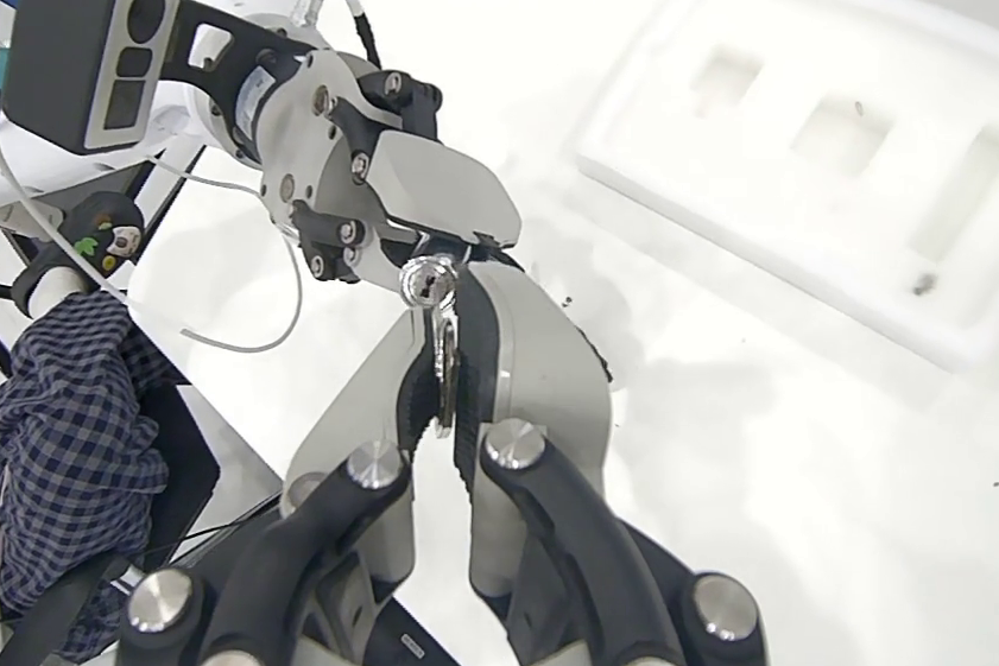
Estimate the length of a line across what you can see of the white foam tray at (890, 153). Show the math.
Physical size ≈ 21.6 cm
Edges: (777, 274), (922, 4)
Size in the image = √((922 - 777)² + (274 - 4)²) = 306 px
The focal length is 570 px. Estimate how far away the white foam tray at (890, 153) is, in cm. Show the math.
Distance = focal length × physical size / size in the image = 570 × 21.6 / 306 = 40.2 cm
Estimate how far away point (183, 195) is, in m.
0.671
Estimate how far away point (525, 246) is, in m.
0.496
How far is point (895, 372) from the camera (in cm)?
37.4
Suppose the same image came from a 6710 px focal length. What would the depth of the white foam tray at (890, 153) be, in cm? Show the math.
Distance = focal length × physical size / size in the image = 6710 × 21.6 / 306 = 473.6 cm
